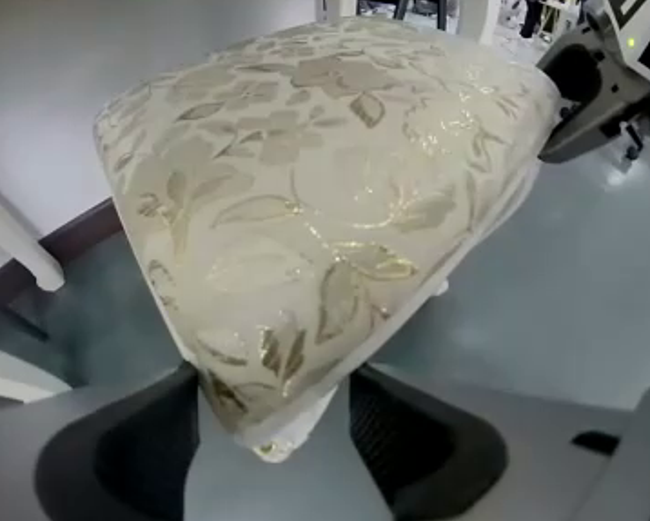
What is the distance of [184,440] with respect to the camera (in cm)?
7.2

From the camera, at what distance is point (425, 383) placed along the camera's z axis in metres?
0.075

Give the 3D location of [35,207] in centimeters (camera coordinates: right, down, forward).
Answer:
(-53.4, -9.0, 33.1)

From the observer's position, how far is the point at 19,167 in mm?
267

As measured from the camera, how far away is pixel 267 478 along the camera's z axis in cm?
30.7

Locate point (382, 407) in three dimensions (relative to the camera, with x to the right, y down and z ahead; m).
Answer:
(0.017, 0.042, 0.075)

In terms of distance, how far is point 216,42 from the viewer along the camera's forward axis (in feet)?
1.438

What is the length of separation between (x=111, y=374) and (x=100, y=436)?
1.433 ft

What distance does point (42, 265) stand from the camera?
13.91 inches

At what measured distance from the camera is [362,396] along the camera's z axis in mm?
87

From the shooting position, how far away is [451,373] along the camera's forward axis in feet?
1.205

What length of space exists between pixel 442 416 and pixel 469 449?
1.1cm

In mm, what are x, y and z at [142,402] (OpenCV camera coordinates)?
(-43, 36, 54)

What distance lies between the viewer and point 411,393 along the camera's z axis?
7.0 centimetres
